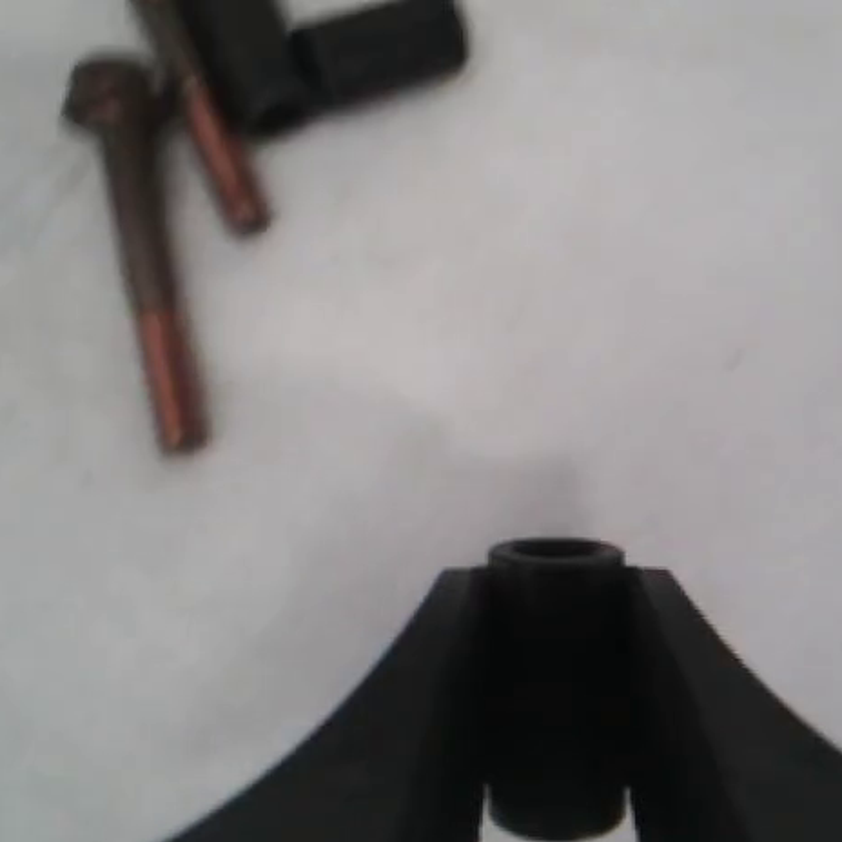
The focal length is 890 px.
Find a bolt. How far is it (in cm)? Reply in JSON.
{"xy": [117, 104], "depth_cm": 16.5}
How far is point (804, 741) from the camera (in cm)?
7.7
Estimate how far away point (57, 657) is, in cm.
16.0
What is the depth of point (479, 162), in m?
0.19
